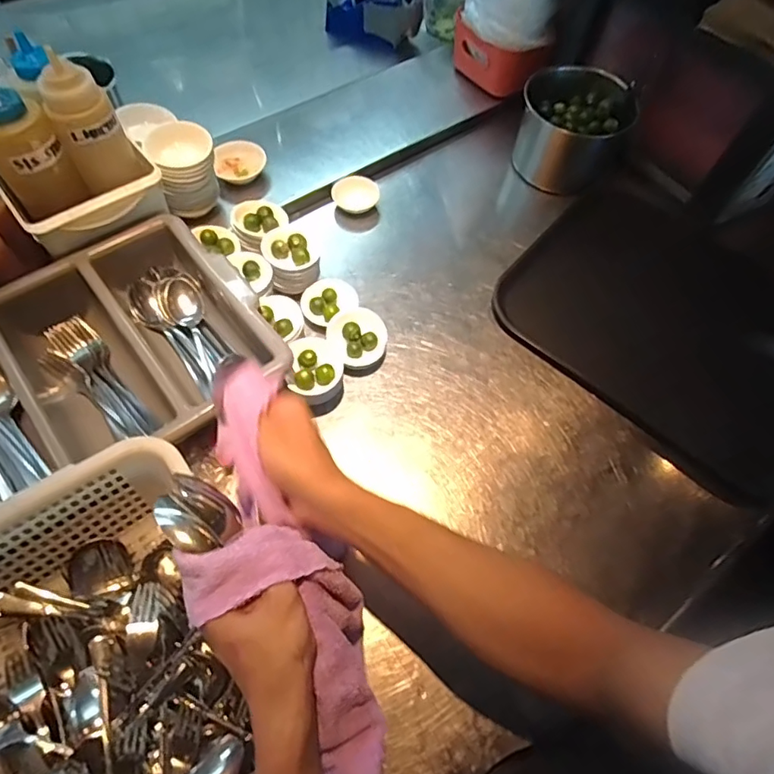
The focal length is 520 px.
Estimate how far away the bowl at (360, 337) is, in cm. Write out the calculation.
Endpoints: (357, 307), (357, 374)
Actual size ≈ 8.8 cm
Size in the image = 374 - 307 = 67 px
Distance from the camera = focal length × actual size / size in the image = 520 × 8.8 / 67 = 68.3 cm
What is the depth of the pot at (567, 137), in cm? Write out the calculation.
Endpoints: (573, 65), (573, 194)
Actual size ≈ 20.8 cm
Size in the image = 194 - 65 = 129 px
Distance from the camera = focal length × actual size / size in the image = 520 × 20.8 / 129 = 83.8 cm
